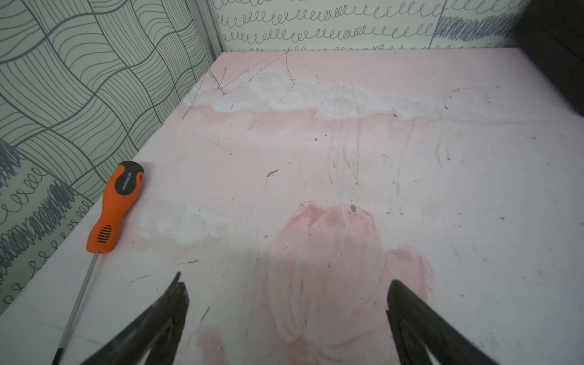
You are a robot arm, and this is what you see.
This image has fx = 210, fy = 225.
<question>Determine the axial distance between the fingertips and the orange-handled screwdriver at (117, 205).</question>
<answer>~9.4 cm</answer>
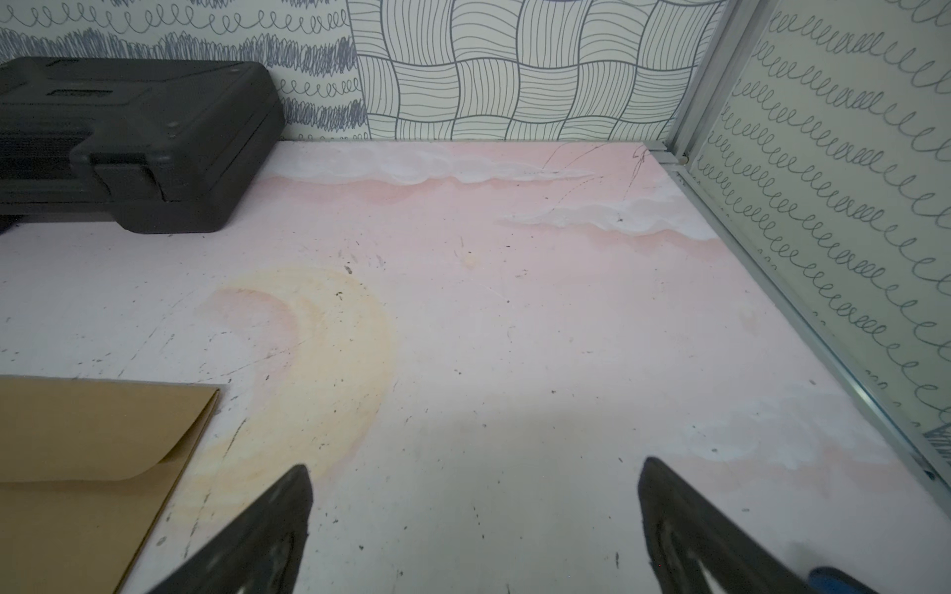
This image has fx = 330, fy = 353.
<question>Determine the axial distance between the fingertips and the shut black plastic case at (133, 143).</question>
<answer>~17.2 cm</answer>
